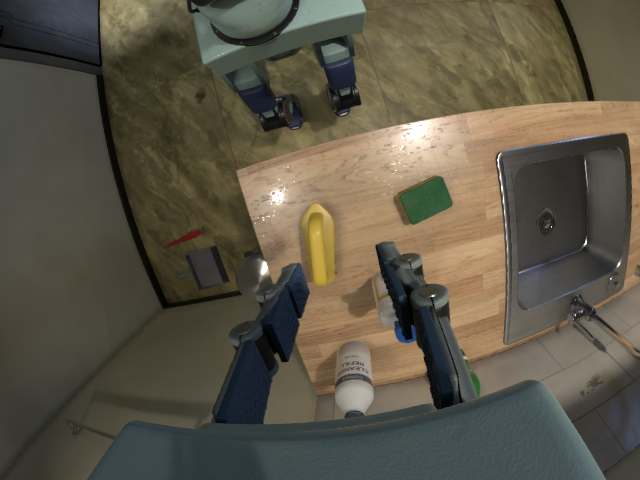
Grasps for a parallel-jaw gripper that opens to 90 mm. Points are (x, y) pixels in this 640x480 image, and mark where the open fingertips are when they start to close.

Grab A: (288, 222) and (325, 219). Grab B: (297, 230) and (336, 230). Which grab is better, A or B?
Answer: B

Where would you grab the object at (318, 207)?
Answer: [[300, 245], [337, 248]]

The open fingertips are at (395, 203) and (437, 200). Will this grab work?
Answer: No

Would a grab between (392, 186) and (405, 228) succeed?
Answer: No

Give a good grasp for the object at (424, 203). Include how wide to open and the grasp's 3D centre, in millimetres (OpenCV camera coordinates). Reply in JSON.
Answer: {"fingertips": [[414, 178], [431, 217]], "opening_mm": 87, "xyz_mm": [203, -81, 520]}

